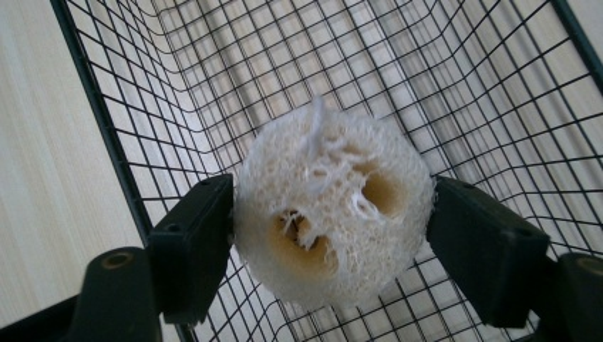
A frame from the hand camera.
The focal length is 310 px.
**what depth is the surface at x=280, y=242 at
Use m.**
0.079 m.

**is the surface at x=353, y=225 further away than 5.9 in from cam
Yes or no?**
No.

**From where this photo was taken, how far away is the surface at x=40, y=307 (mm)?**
188 mm.

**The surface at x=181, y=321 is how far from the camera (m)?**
0.068 m.

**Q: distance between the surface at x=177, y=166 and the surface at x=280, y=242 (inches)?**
5.0 in.

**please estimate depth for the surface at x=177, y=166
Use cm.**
18.4 cm.

